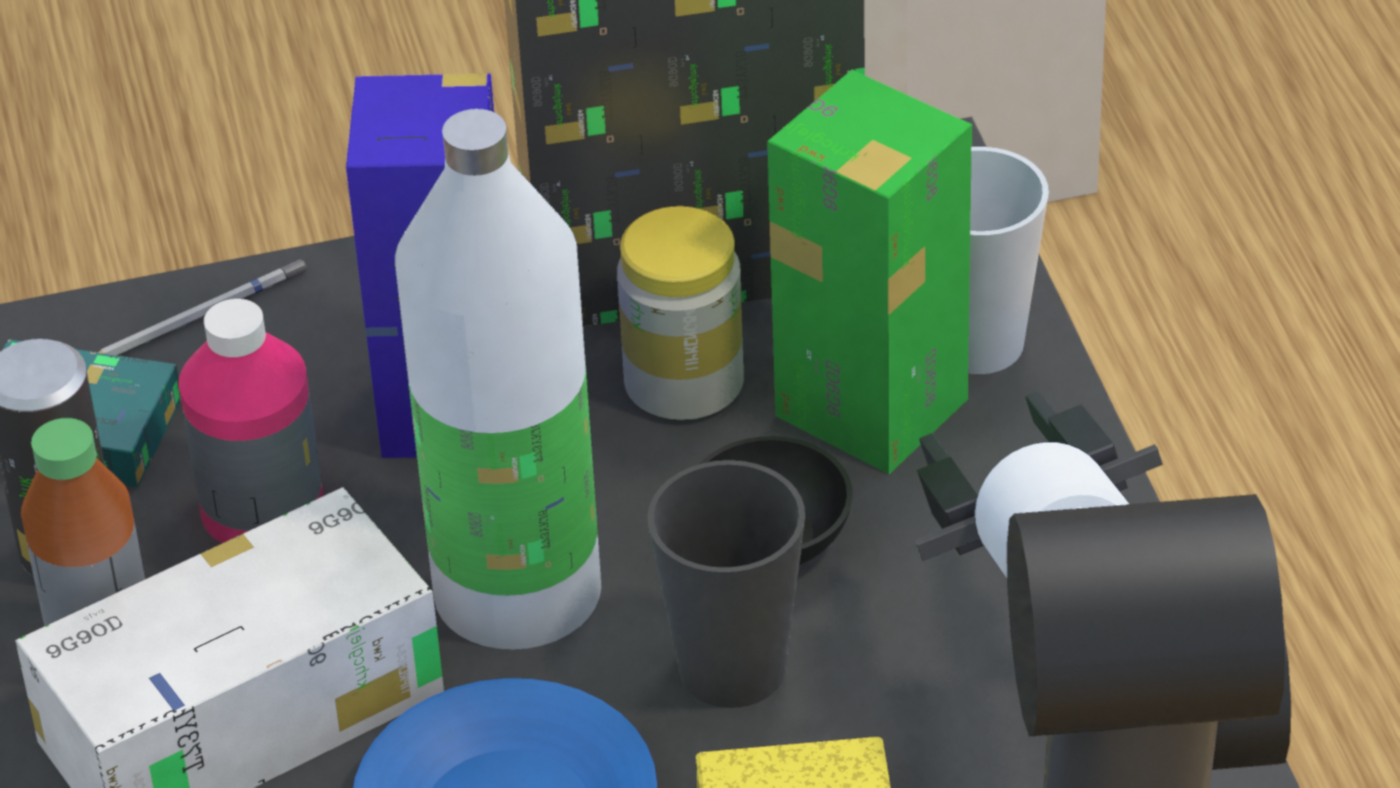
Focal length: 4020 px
the bottle at pixel (499,397) depth estimate (feet): 6.4
the jar at pixel (680,313) depth estimate (feet): 7.0
camera range to the box at pixel (237,658) (feet): 6.5
distance camera to the cup at pixel (728,576) (feet): 6.4
the cup at pixel (728,576) → the jar at pixel (680,313) length (feet): 0.7
direct distance the spot at (1112,605)–the box at pixel (237,658) (feet): 2.1
